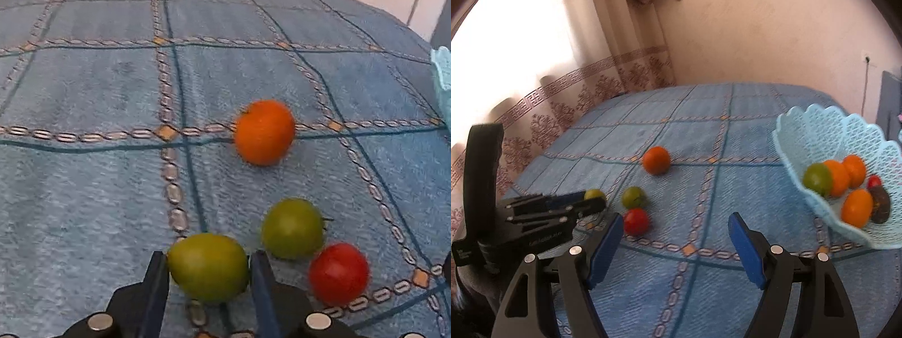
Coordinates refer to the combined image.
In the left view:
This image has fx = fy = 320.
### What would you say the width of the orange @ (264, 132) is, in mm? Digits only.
35

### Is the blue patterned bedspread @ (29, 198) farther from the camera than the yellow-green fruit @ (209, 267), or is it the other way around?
blue patterned bedspread

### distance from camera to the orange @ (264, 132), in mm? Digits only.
172

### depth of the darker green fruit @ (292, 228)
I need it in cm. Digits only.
14.1

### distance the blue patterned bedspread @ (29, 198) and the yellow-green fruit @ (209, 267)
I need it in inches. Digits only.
4.1

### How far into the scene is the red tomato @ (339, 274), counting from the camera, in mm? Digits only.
128

